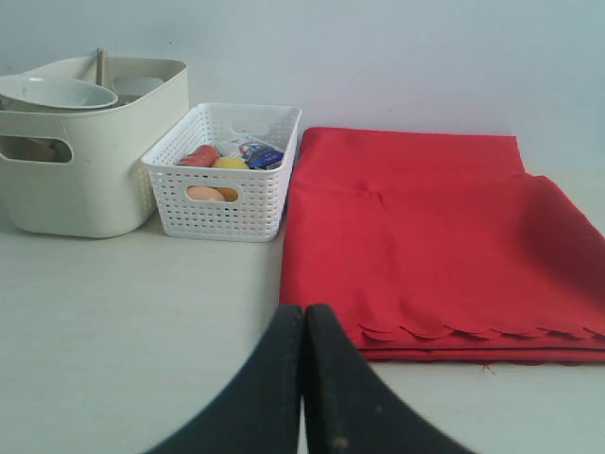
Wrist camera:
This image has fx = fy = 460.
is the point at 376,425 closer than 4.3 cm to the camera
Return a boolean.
false
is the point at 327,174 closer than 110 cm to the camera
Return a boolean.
true
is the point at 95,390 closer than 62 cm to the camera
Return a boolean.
true
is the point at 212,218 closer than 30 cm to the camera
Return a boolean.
false
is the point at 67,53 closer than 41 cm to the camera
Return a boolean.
false
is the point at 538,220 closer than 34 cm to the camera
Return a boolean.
false
